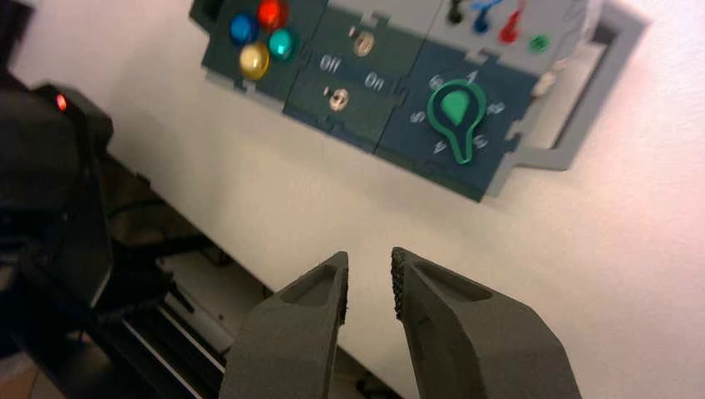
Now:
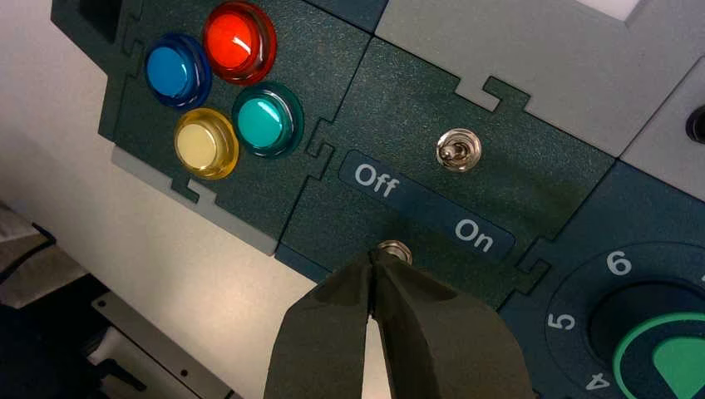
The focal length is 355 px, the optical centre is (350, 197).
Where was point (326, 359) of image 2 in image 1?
on the gripper
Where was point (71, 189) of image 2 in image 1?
[169, 142]
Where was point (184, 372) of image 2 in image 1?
[220, 317]
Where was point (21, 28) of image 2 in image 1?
[158, 49]
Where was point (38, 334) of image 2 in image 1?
[126, 254]
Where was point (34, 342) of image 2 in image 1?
[125, 256]
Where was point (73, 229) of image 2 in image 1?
[165, 171]
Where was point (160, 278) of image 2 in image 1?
[220, 196]
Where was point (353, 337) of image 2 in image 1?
on the gripper
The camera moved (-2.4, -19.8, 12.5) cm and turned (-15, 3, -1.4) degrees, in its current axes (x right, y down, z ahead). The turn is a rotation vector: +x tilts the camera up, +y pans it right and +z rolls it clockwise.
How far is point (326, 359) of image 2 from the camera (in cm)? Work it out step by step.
Match in image 1: it moves with the camera, so can't triangulate
Depth ≈ 6.9 cm
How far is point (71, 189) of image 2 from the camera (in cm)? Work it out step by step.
Match in image 1: (169, 142)
Lens distortion: small
With the camera's turn undone = (169, 142) rotated by (15, -3, 1.4) degrees = (131, 32)
Disparity in y = 32 − 189 = -157 px
Pixels from centre = 32 − 197 = -165 px
Depth = (focal length × move down − pixels from centre × move ahead) ÷ disparity = (355 × (-19.8) − (-165) × 12.5) ÷ (-157) = (-7029 − (-2062.5)) ÷ (-157) = -4966.5 ÷ (-157) = 31.6 cm
